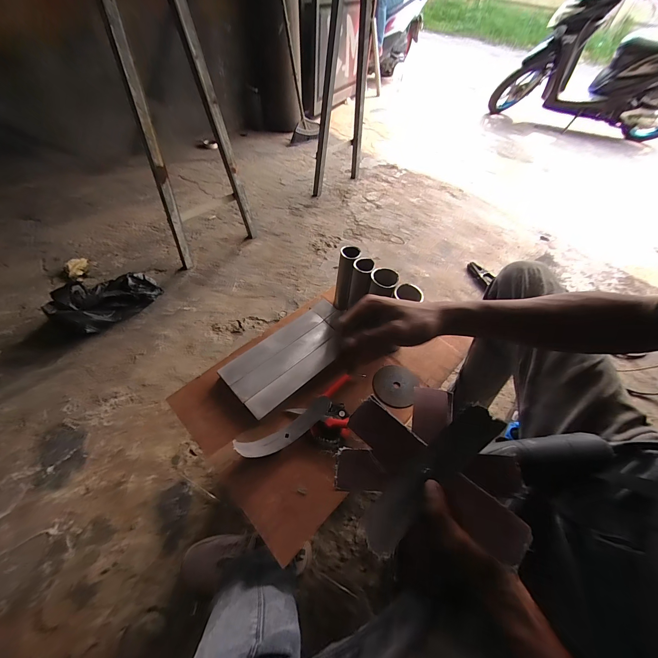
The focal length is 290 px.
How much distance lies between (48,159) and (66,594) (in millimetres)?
2127

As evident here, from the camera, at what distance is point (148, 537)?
0.684 metres

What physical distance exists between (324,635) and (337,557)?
13.0 cm

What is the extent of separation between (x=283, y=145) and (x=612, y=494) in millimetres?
2580

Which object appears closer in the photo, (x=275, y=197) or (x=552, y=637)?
(x=552, y=637)

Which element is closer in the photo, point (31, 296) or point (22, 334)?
point (22, 334)

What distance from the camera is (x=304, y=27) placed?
1.937 meters

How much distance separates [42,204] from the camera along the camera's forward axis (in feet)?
4.671

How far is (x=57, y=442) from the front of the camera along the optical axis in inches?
31.38

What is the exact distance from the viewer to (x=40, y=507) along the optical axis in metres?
0.712

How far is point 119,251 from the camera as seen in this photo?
1.302 metres

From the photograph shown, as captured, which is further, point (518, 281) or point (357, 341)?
point (518, 281)

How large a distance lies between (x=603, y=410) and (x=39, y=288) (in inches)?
67.58

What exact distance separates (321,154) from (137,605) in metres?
1.877

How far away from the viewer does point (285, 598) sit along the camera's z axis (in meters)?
0.425

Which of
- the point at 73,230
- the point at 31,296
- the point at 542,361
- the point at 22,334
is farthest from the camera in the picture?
the point at 73,230

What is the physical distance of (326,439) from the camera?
1.857 feet

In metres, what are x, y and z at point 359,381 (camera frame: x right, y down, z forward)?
(0.067, 0.116, 0.638)

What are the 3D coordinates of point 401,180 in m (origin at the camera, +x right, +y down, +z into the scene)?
(0.486, -1.001, 1.950)

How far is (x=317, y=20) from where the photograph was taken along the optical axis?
79.60 inches

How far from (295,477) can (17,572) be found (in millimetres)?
691

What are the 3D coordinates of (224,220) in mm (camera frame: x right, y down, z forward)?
(-549, -569, 1516)

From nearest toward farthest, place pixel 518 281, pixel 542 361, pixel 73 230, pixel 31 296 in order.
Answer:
pixel 542 361 < pixel 518 281 < pixel 31 296 < pixel 73 230
